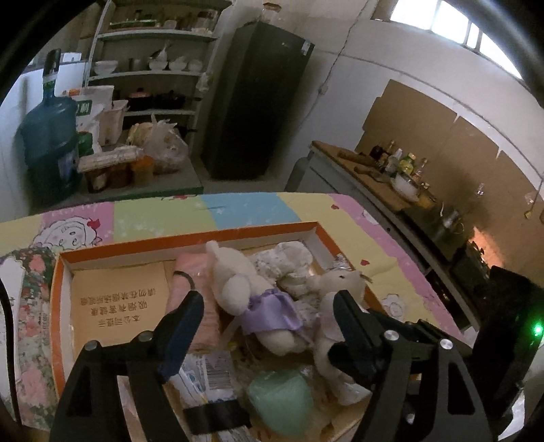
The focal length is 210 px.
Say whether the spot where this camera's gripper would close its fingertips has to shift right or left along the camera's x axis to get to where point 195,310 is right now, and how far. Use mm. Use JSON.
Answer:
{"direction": "left", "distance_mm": 38}

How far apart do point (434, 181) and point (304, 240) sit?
1202 millimetres

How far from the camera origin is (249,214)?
0.961ft

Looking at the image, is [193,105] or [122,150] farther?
[193,105]

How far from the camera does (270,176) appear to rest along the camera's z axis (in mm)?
2213

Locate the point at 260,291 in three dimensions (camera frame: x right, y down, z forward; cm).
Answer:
(-0.6, 3.7, 13.7)

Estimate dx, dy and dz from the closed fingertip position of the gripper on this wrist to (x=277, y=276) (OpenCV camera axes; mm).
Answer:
(7, 2, 64)

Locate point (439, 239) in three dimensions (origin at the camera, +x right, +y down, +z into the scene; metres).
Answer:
(0.709, 0.008, 0.665)

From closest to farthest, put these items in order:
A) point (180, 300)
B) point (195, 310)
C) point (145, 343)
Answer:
point (145, 343) → point (195, 310) → point (180, 300)

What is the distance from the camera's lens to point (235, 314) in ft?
0.405

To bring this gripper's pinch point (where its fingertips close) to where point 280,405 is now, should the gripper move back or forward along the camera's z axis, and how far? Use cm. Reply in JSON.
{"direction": "back", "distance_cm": 3.3}

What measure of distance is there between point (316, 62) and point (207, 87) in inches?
40.72

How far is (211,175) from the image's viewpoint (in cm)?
179.8

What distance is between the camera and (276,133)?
69.75 inches

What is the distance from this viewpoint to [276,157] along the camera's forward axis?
6.842ft

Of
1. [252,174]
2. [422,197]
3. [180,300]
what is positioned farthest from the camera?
[252,174]

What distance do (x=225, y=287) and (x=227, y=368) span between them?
0.179 feet

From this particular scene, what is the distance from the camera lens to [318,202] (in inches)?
15.33

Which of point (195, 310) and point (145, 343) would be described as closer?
point (145, 343)

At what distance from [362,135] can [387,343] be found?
158.3 centimetres

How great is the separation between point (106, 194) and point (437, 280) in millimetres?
1325

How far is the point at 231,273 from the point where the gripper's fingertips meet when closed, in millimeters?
30

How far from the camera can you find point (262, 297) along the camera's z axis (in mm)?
131

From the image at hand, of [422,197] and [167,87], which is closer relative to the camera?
[422,197]

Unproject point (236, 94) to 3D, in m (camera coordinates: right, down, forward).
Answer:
(-0.261, -1.109, 1.326)

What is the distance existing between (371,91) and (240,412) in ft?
5.722

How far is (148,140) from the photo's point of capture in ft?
2.354
